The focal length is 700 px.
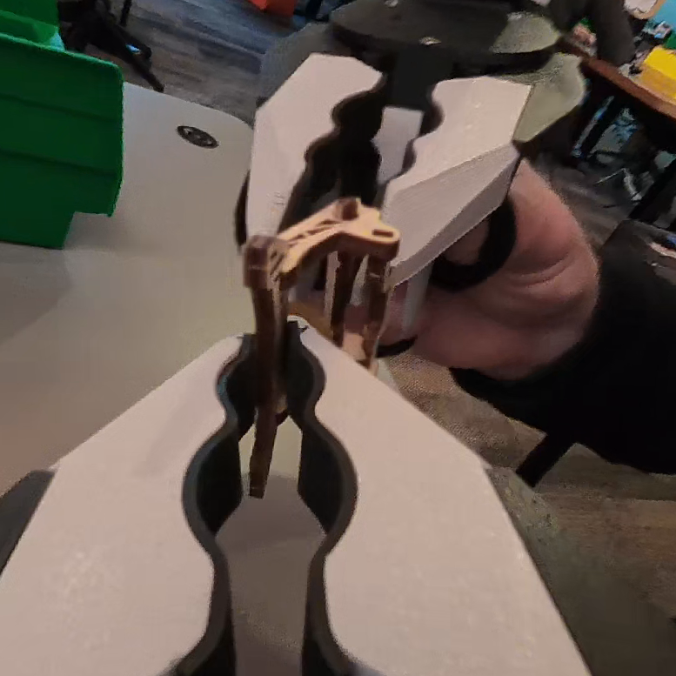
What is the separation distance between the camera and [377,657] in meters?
0.07

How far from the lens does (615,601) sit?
7.7 cm

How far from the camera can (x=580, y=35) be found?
2.62 m

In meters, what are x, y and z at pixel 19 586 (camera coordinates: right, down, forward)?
(-0.035, 0.028, 0.072)

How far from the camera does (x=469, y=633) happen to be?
0.233 ft

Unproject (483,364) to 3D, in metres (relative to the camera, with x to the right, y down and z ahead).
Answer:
(0.055, 0.013, 0.280)

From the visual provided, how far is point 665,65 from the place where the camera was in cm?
250.0

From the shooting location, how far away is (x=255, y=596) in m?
0.24

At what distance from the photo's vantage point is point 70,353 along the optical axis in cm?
30.3

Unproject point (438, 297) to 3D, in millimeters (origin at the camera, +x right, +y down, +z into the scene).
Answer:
(33, -12, 252)

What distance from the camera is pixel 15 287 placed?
322 millimetres

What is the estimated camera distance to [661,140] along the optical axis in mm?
2972
